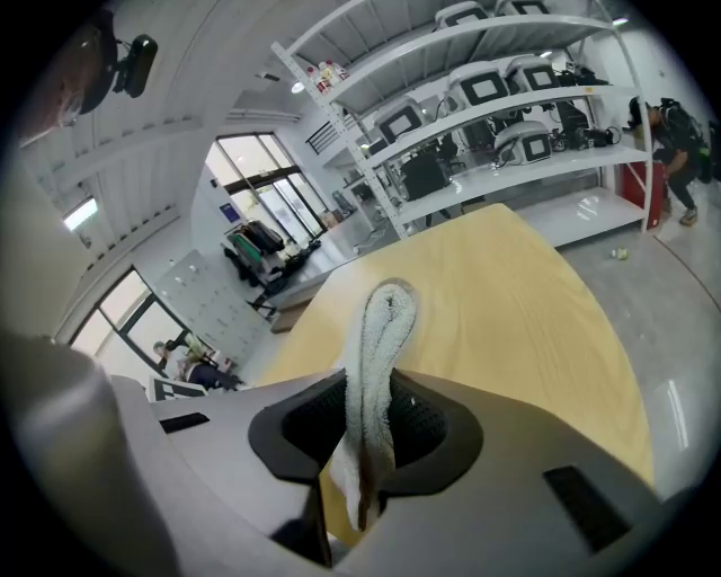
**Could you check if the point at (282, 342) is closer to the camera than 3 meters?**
Yes.

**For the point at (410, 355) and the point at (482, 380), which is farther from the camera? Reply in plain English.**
The point at (410, 355), it's more distant.

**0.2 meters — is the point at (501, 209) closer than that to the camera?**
No.

